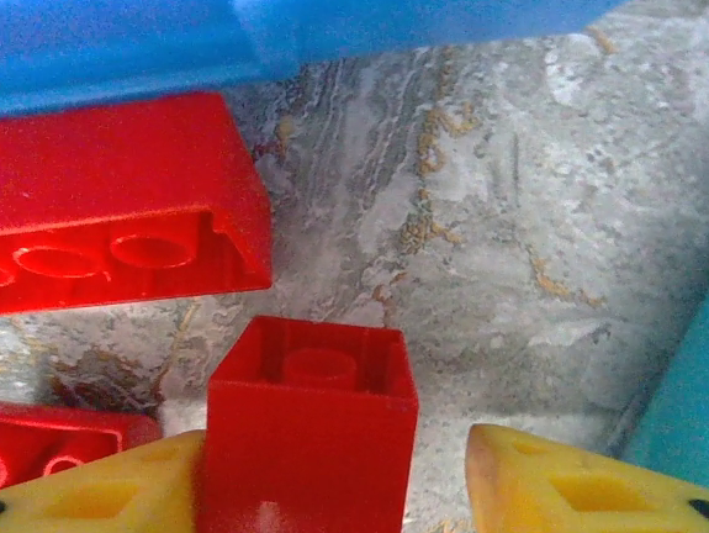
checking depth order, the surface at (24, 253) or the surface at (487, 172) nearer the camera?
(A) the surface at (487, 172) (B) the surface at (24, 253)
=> (B) the surface at (24, 253)
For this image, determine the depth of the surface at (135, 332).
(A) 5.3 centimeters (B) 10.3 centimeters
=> (B) 10.3 centimeters
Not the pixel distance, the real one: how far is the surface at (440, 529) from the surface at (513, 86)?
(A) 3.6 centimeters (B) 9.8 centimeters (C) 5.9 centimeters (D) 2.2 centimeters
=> (B) 9.8 centimeters
